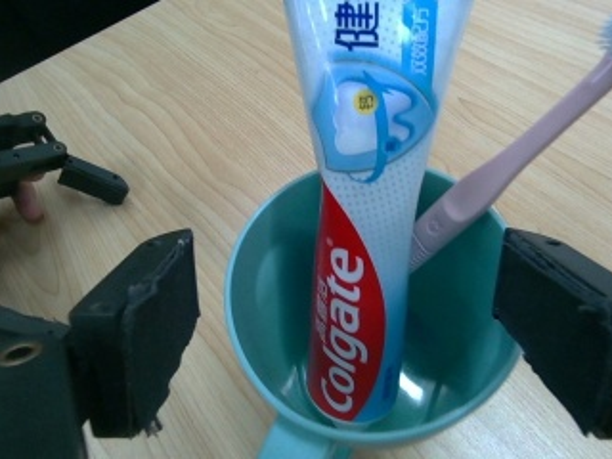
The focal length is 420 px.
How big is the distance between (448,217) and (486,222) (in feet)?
0.045

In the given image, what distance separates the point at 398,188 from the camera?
104 millimetres

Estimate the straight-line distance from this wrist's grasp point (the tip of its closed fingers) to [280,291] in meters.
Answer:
0.053

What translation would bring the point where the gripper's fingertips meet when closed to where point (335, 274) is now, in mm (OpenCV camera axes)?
(-2, 6, 5)

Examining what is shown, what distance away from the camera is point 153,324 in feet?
0.237

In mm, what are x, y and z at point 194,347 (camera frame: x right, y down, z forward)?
(-59, 63, 222)

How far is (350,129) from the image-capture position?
0.324 ft

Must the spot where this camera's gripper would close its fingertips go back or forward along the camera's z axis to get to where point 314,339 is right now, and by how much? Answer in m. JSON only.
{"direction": "forward", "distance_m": 0.022}

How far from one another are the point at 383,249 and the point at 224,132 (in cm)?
22.6

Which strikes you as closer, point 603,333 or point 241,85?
point 603,333

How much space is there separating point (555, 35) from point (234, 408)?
0.345m

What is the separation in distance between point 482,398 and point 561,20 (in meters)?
0.343

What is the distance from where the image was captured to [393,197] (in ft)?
0.343

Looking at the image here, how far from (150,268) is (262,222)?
6.8cm

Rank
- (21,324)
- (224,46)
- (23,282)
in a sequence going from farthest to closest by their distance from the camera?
(224,46) → (23,282) → (21,324)

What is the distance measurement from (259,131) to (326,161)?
0.688 ft

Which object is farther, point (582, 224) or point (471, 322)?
point (582, 224)

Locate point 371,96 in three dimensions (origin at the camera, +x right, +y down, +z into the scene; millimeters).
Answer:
(15, -31, 96)

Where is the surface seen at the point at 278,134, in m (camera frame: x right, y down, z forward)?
(-0.020, -0.068, 0.298)

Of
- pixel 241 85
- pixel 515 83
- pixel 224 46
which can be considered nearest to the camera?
pixel 515 83

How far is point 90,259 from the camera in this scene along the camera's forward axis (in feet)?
0.863

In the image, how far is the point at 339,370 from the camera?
0.132m

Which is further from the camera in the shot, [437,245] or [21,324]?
[21,324]

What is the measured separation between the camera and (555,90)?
283 millimetres

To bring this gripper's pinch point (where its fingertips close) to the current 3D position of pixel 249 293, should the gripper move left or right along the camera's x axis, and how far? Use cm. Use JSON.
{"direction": "left", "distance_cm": 2.9}

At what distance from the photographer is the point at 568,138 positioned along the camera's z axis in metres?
0.259

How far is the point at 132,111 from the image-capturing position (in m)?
0.336
